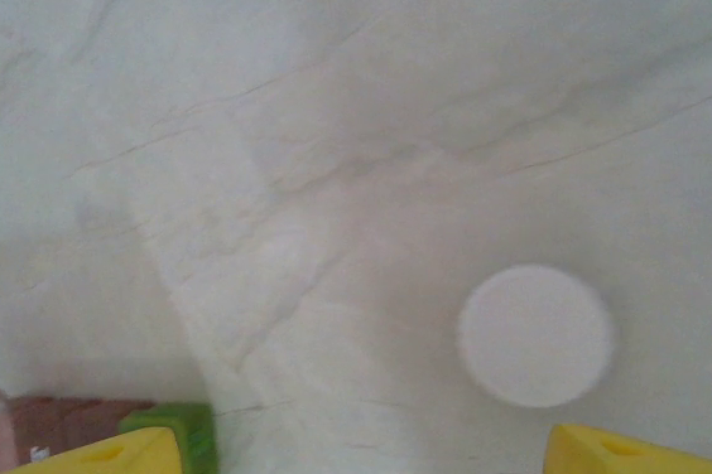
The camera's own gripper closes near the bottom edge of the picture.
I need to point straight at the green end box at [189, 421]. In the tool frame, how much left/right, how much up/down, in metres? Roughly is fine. Left 0.06 m, down 0.06 m.
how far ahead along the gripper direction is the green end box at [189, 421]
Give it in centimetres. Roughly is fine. 7 cm.
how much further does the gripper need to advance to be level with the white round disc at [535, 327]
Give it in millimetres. 62 mm.
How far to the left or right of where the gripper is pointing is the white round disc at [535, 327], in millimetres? Right 55 mm.
